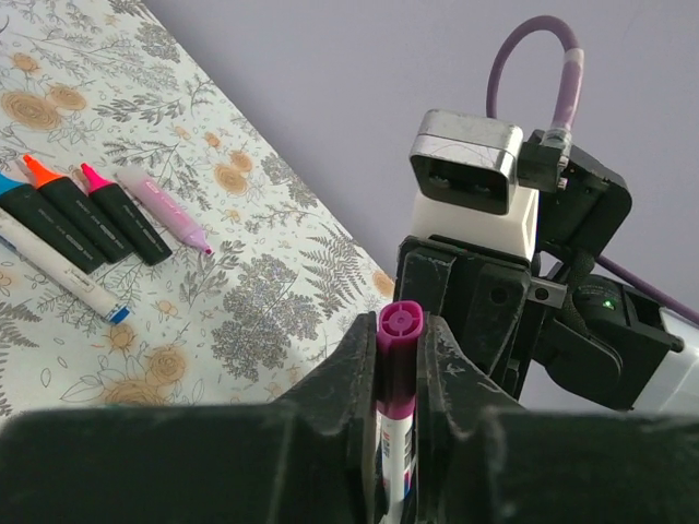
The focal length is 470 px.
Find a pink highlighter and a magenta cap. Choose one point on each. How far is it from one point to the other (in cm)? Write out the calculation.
Pink highlighter: pixel (135, 179), depth ≈ 41.1 cm
Magenta cap: pixel (402, 313), depth ≈ 12.4 cm
Gap in the image plane ≈ 25.6 cm
Depth gap = 41.1 − 12.4 = 28.7 cm
Straight-line distance = √(gap in the image plane² + depth gap²) = √(25.6² + 28.7²) = 38.5 cm
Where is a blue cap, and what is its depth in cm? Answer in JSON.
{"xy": [3, 185], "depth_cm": 32.5}
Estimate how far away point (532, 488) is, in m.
0.031
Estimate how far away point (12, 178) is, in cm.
34.4
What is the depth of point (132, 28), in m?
0.530
